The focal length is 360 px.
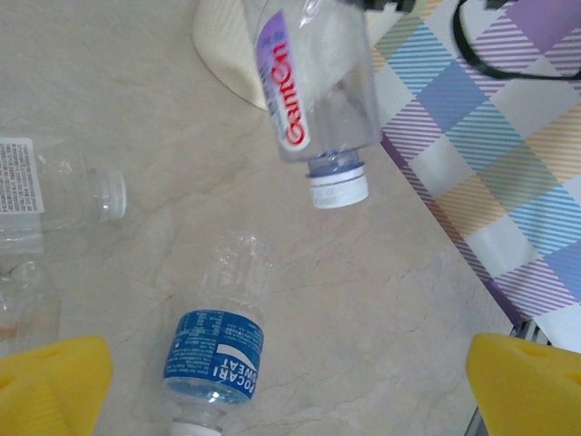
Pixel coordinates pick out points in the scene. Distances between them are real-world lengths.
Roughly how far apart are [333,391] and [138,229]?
0.747 feet

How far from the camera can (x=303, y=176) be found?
18.47 inches

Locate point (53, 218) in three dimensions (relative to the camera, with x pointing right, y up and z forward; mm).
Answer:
(-147, 1, 224)

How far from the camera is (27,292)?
0.778 ft

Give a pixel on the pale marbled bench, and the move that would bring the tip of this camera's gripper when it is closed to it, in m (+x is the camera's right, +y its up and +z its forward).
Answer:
[390, 300], offset (0.129, -0.064, 0.345)

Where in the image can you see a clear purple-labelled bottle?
[319, 82]

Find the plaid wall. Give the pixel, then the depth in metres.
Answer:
[490,163], 0.600 metres

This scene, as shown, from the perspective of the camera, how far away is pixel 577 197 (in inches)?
21.01

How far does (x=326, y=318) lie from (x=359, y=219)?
0.169 m

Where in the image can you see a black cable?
(468,54)

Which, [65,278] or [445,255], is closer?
[65,278]

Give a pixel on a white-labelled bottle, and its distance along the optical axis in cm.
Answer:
(40, 186), 22.8 cm

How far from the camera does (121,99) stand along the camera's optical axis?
36.7cm

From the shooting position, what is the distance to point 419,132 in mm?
665

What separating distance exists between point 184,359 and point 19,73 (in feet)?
0.978

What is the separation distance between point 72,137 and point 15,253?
0.391ft

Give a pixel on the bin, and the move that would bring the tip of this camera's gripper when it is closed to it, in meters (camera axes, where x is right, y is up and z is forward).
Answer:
(221,50), offset (-0.080, 0.247, 0.351)

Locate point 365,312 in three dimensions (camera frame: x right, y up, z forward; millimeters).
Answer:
(90, -106, 402)

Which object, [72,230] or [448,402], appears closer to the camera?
[72,230]

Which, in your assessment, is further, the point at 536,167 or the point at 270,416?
the point at 536,167

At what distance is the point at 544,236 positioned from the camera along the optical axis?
0.575 meters

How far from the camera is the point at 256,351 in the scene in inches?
9.53

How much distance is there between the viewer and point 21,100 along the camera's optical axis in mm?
306
